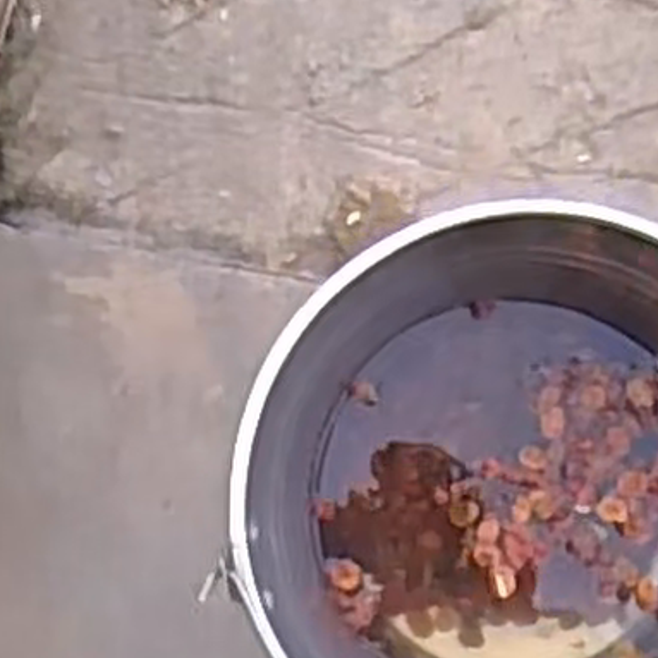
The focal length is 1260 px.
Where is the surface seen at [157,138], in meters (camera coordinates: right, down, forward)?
(-0.141, -0.157, 1.058)

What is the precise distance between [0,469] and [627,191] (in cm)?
54.9

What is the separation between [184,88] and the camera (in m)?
1.064

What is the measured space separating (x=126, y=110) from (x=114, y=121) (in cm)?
1.3

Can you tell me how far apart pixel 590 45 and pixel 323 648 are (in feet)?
1.902

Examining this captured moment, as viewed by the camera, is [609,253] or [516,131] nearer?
[609,253]

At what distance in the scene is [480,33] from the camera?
1.059 m

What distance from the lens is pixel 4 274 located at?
0.992 meters

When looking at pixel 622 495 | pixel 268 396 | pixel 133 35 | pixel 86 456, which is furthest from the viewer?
pixel 133 35

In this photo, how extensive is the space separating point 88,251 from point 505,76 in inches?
14.57

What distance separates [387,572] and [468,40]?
0.456 metres

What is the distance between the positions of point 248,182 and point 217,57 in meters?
0.113

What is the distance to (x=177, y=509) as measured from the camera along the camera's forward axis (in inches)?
38.12

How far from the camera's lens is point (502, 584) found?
802mm

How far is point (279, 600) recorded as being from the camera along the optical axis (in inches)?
27.69

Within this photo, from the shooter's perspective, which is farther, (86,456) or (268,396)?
(86,456)

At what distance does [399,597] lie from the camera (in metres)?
0.877

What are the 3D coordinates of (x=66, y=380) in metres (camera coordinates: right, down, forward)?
(-0.202, 0.040, 0.986)

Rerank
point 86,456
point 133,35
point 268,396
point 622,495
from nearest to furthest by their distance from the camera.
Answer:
point 268,396, point 622,495, point 86,456, point 133,35

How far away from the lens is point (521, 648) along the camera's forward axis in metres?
0.870

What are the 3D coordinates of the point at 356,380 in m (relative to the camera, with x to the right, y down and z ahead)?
(0.018, 0.035, 0.843)

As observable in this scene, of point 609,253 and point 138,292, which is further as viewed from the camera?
point 138,292

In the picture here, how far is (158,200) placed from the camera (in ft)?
3.429
